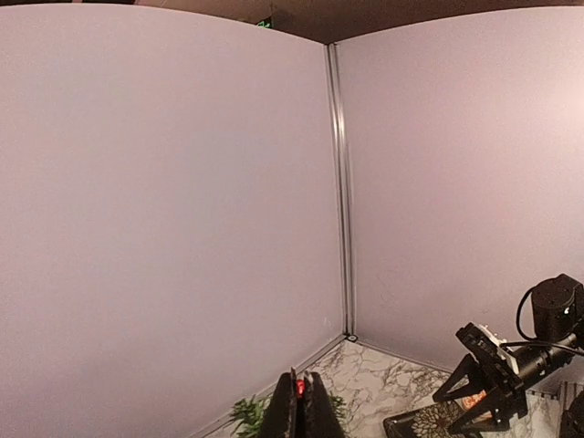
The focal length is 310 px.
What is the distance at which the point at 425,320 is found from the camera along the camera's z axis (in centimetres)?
83.3

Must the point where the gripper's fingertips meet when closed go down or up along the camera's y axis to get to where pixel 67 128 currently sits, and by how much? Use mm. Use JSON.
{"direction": "up", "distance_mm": 213}

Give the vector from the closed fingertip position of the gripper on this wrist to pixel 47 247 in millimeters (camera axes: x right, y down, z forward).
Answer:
(-414, -16, 299)

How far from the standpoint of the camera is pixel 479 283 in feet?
2.29

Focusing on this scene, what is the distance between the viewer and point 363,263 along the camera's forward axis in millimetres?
955

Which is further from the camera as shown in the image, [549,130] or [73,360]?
[549,130]

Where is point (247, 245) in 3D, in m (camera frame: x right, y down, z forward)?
(-0.115, 0.046, 0.702)

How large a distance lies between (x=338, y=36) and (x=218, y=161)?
180.5 cm

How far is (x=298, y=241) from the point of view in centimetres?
82.4

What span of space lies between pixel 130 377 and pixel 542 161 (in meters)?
0.99

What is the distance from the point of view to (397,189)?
0.82 m

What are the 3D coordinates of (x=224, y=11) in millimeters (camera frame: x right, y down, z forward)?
(-607, -1779, 2096)

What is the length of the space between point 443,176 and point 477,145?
12.3cm

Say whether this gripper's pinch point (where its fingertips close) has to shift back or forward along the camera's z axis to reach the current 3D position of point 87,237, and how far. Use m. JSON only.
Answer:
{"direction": "forward", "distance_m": 0.351}

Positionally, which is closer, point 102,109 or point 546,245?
point 102,109

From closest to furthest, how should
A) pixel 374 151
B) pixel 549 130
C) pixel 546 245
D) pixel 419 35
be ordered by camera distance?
pixel 549 130 → pixel 546 245 → pixel 419 35 → pixel 374 151

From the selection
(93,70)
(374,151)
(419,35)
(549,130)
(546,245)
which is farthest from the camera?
(374,151)

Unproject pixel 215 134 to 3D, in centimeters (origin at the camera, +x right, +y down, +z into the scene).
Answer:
(-17.2, -18.9, 61.1)

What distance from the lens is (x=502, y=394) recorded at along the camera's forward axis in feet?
0.84

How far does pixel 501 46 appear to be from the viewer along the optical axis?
0.52 meters

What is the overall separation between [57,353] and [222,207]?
44.8cm

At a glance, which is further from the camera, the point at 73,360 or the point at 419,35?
the point at 419,35

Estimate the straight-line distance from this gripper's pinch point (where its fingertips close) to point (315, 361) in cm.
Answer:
85.9

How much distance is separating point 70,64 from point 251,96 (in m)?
0.40

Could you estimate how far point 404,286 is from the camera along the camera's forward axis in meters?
0.86

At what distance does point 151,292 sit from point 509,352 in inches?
23.33

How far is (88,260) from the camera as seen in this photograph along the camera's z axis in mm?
446
